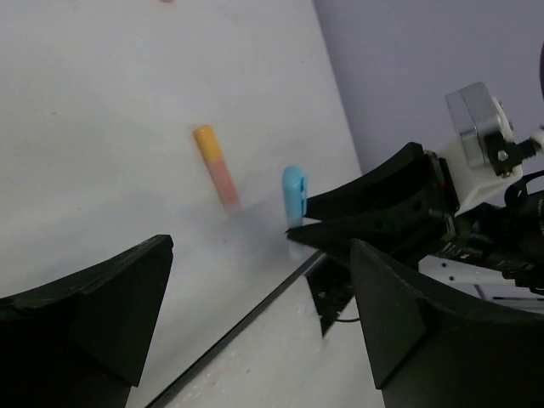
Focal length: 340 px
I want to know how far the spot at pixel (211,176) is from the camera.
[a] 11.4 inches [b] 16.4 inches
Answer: b
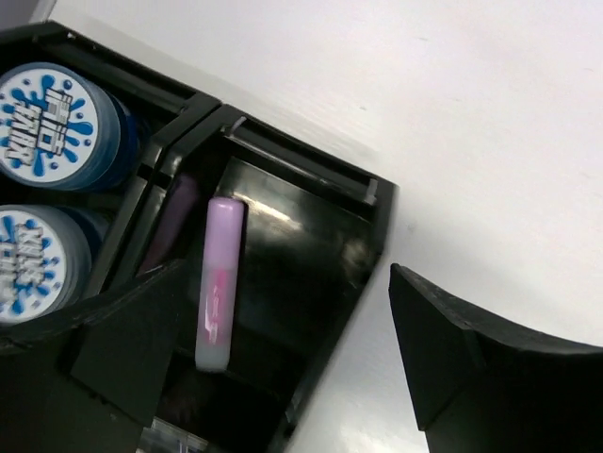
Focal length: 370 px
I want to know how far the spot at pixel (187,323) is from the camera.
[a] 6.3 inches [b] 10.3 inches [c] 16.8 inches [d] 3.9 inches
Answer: b
